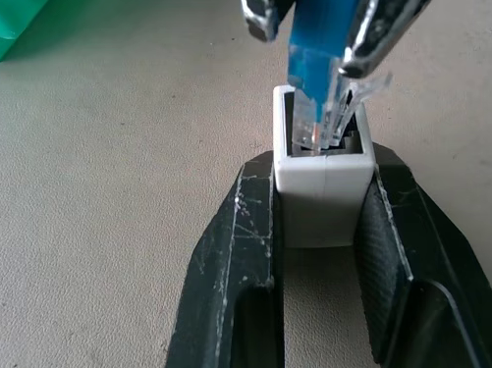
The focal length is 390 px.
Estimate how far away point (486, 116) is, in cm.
11.2
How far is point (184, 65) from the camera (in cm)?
12.4
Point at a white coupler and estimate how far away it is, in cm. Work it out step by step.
Location: (321, 187)
Edge pixels: (274, 166), (376, 166)
Size in pixels = 376 - 274 = 102 px
Real size: about 1.8 cm
Depth = focal length * real size / size in pixels = 390 * 1.8 / 102 = 6.9 cm
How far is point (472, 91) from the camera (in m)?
0.12
